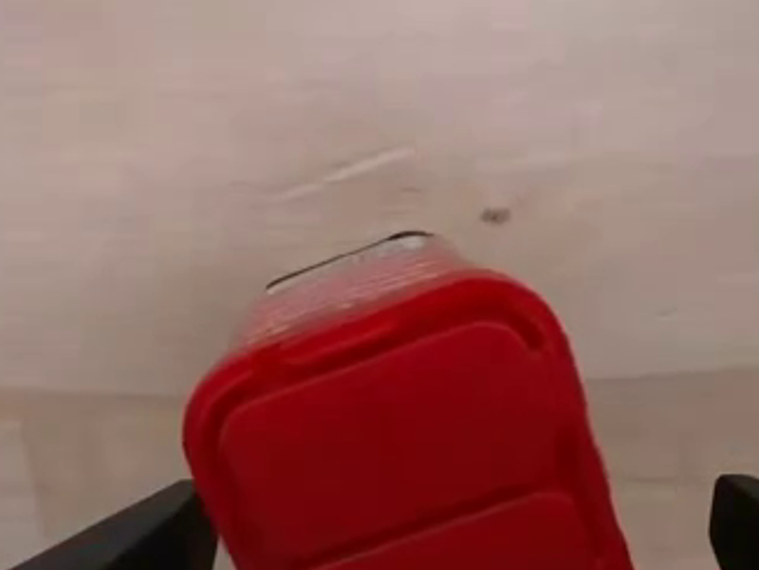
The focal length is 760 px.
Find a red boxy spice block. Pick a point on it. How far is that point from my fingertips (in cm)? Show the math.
Where the fingertips would meet: pixel (455, 516), depth ≈ 11.0 cm
Red boxy spice block: pixel (391, 449), depth ≈ 8.7 cm
Forward = object depth − fingertip depth = 8.7 − 11.0 = -2.3 cm
Right of the fingertips ≈ -0.9 cm
Down from the fingertips ≈ -1.1 cm
Straight-line distance = √(forward² + right² + down²) = √((-2.3)² + (-0.9)² + (-1.1)²) = 2.7 cm
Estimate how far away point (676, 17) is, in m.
0.15
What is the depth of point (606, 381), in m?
0.18
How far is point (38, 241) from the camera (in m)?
0.16
